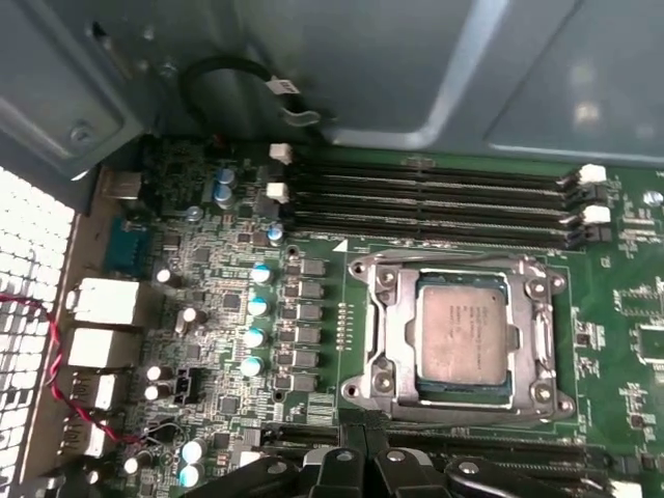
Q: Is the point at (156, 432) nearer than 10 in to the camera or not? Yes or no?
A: Yes.
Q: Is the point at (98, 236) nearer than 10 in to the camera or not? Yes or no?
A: Yes.
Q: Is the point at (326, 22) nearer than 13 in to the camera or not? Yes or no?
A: Yes.
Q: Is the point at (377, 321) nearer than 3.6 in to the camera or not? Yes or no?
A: No.
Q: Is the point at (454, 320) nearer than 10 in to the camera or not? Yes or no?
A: Yes.
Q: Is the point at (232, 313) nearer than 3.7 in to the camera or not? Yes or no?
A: No.
